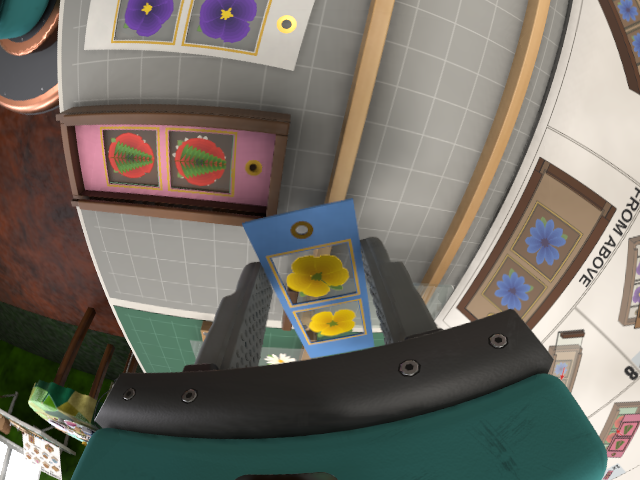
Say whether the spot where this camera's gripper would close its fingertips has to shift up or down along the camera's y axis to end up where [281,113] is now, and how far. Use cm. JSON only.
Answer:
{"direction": "up", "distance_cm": 8.5}

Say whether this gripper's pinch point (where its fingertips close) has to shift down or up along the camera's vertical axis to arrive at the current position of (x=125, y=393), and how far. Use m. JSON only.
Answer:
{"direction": "down", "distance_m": 0.028}

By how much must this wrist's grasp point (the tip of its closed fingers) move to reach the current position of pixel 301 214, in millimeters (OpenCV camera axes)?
(-5, -25, -25)

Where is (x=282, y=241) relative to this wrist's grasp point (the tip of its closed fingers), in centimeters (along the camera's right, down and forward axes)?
(-1.5, -1.3, -1.6)

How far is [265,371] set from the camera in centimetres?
6.3

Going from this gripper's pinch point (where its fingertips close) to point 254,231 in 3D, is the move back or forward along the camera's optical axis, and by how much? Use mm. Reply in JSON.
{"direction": "back", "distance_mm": 21}

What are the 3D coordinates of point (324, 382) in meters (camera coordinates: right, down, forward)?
(0.001, 0.030, 0.057)

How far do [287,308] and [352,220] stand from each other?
72 mm

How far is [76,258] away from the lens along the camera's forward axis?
1162mm

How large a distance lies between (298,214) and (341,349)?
0.128 metres

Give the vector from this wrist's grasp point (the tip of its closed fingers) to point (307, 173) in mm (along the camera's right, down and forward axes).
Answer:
(-5, -55, 28)

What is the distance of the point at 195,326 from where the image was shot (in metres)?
0.263

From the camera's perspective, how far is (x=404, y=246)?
0.222 metres

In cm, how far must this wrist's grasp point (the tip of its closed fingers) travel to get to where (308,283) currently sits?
1.2

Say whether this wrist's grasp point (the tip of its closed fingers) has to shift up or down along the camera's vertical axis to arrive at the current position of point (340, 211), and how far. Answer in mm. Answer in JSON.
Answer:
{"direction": "up", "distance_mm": 26}

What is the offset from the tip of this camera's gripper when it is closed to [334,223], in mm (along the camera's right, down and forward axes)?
(9, -21, -20)

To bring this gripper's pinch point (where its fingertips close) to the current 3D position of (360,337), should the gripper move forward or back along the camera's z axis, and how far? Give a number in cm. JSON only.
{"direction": "forward", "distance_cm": 4.9}

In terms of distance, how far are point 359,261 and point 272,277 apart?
0.046m

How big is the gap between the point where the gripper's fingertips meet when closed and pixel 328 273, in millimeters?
9

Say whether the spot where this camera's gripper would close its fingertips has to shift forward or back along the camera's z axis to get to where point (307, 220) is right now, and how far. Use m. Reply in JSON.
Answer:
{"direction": "back", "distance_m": 0.022}
